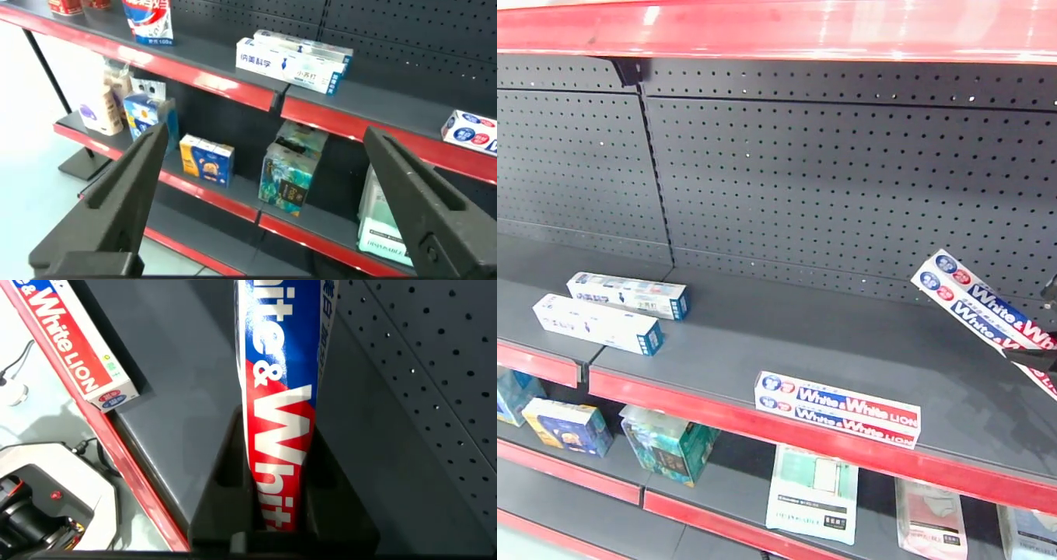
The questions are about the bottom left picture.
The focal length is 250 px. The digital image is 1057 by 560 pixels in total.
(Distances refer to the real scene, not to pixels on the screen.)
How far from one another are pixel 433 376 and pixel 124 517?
1.103 meters

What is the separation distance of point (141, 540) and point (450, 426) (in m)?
1.102

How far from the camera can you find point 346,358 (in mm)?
330

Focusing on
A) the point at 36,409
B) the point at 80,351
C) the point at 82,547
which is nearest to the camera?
the point at 80,351

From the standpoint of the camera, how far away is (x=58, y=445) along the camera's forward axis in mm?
890

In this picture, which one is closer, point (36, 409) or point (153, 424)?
point (153, 424)

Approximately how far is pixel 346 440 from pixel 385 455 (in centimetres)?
5.8

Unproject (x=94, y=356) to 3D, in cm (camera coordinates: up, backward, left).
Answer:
(5.1, -20.3, 12.0)

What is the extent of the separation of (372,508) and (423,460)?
0.336 ft

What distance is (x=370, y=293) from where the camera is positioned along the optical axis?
0.287 meters

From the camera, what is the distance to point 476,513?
32.2 cm

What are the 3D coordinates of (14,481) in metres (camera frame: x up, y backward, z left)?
(-0.187, -0.786, 0.702)

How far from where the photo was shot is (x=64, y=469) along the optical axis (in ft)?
2.742

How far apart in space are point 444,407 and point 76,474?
0.973m

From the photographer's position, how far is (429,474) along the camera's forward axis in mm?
325

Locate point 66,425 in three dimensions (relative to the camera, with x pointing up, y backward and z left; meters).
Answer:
(-0.022, -1.058, 0.738)

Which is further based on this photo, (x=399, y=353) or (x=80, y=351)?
(x=399, y=353)

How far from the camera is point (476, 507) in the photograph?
1.045 ft

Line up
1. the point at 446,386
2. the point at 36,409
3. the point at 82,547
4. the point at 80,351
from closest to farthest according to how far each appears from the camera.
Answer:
the point at 80,351
the point at 446,386
the point at 82,547
the point at 36,409

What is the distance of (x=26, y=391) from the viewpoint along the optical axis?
1.059 metres

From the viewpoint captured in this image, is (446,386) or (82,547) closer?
(446,386)

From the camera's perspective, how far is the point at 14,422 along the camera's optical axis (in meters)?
1.040

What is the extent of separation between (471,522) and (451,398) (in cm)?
17.6
